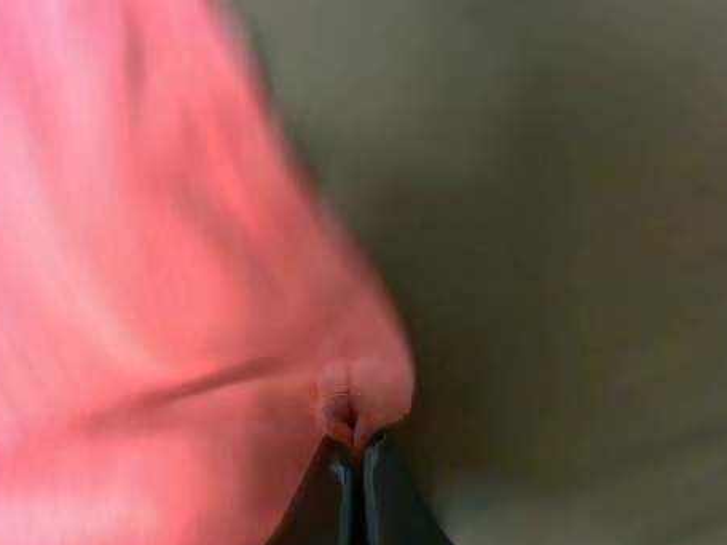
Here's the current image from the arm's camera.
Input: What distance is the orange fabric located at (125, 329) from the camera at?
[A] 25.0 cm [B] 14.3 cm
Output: B
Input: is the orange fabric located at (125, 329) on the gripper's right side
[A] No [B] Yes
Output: A
